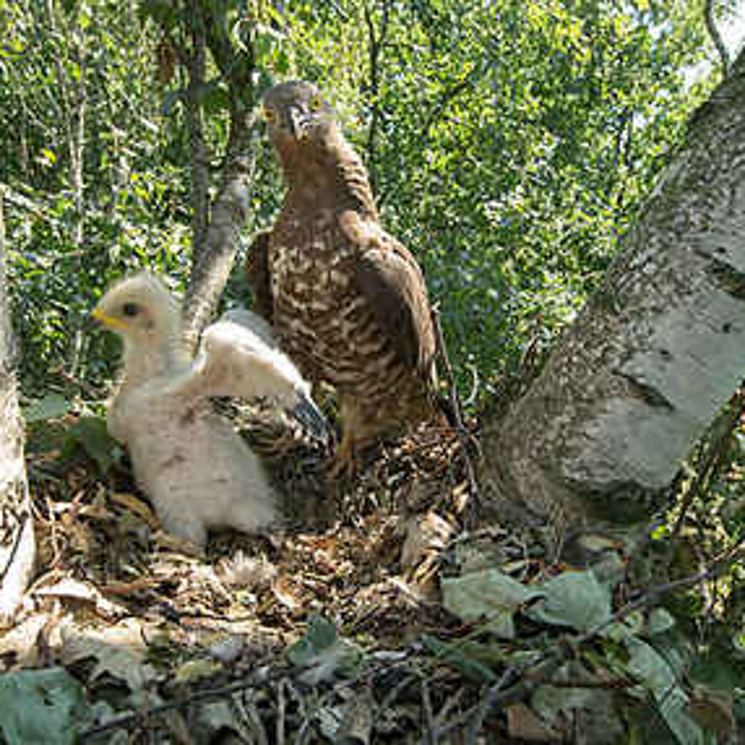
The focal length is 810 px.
So how far away from us is the brown bird at pixel x=339, y=280 in this picture? I need it in inches.

42.1

Judge whether the point at x=201, y=425 lies more than 70 inches away from the camera.

no

In this picture, how far from the camera is the point at x=319, y=259? I need it in inches.

42.6

Depth estimate for the point at x=181, y=407, please. I need it in inches.

36.0

